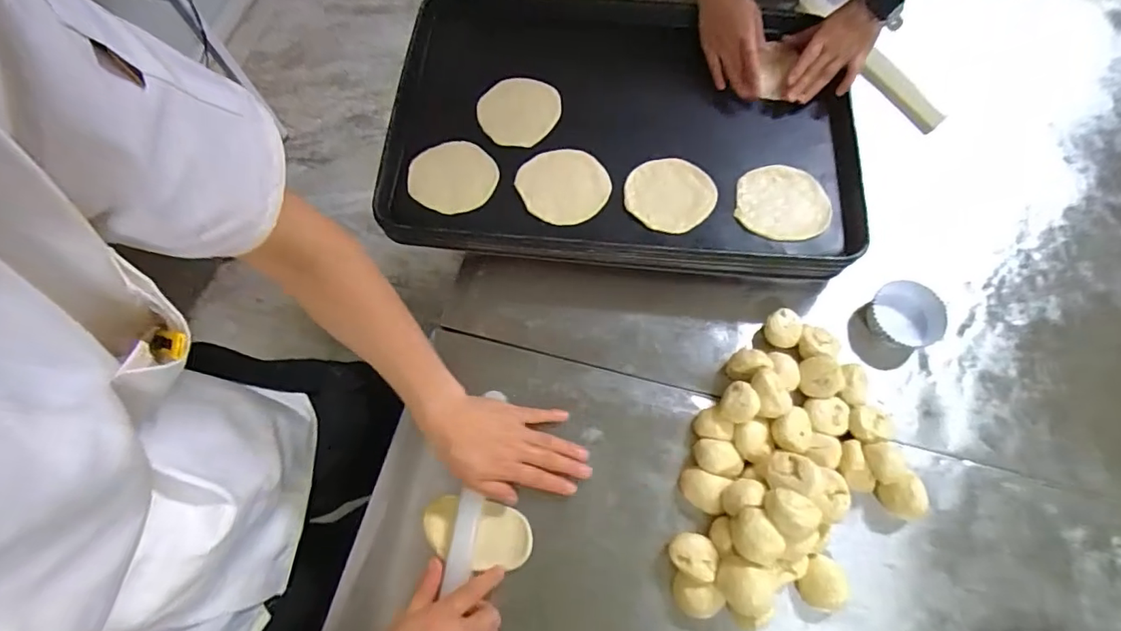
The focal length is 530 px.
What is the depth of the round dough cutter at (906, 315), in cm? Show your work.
Edges: (864, 315), (947, 315)
Real span parallel to the image plane ~ 9.9 cm
Span in pixels = 947 - 864 = 83 px
Depth = focal length * real span / span in pixels = 530 * 9.9 / 83 = 63.2 cm
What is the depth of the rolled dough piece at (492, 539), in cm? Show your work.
Edges: (422, 525), (533, 546)
Real span parallel to the image plane ~ 12.0 cm
Span in pixels = sqrt((533 - 422)**2 + (546 - 525)**2) = 113 px
Depth = focal length * real span / span in pixels = 530 * 12.0 / 113 = 56.3 cm
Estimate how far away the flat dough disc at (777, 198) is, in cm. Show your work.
Edges: (734, 210), (832, 210)
Real span parallel to the image plane ~ 12.7 cm
Span in pixels = 832 - 734 = 98 px
Depth = focal length * real span / span in pixels = 530 * 12.7 / 98 = 68.7 cm
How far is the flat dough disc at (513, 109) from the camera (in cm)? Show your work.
Edges: (476, 113), (561, 113)
Real span parallel to the image plane ~ 11.6 cm
Span in pixels = 561 - 476 = 85 px
Depth = focal length * real span / span in pixels = 530 * 11.6 / 85 = 72.3 cm
